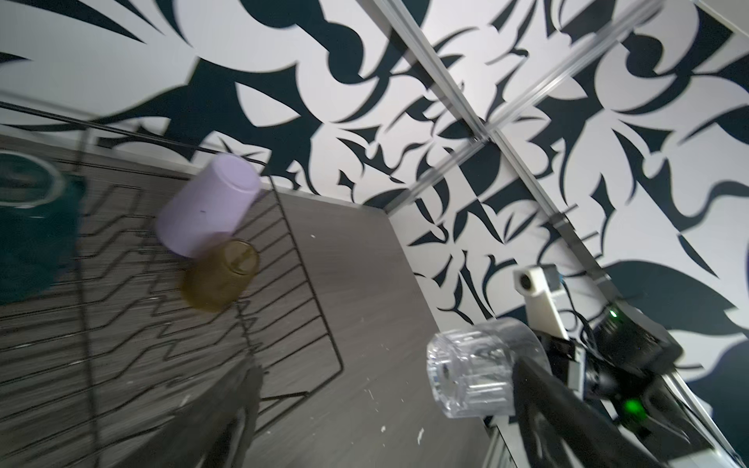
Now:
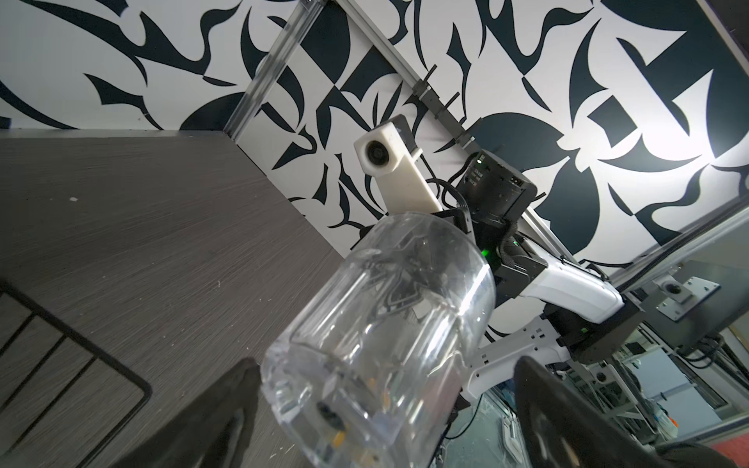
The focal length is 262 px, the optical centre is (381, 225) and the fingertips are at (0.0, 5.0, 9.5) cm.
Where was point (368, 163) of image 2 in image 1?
[520, 286]
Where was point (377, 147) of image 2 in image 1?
[525, 278]
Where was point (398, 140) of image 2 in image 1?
[542, 279]
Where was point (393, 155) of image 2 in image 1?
[534, 286]
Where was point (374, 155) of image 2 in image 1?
[523, 283]
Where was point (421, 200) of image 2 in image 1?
[551, 326]
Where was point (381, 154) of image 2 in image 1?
[527, 283]
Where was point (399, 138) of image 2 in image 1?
[543, 278]
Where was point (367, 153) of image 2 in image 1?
[520, 280]
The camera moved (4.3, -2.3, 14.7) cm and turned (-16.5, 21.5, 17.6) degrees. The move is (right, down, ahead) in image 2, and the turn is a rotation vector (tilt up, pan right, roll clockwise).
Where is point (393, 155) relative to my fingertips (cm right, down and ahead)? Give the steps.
Match in image 1: (534, 286)
Lens distortion: small
With the camera's turn undone = (534, 286) rotated by (16.5, -21.5, -17.6) degrees = (421, 178)
Shift in x = 421 - 393 = 28 px
Pixels from centre = 421 - 381 = 40 px
Depth = (focal length * move right - pixels from centre * move ahead) / shift = (262 * 4.3 - 40 * 14.7) / 28 = (1126.6 - 588) / 28 = 538.6 / 28 = 19.2 cm
Right of the camera ≈ 0.9 cm
Down from the camera ≈ -4.8 cm
From the fingertips = (right, down, depth) - fingertips = (0.9, -4.8, 19.2) - (0.0, 5.0, 9.5) = (0.9, -9.8, 9.7) cm
Between the fingers? no
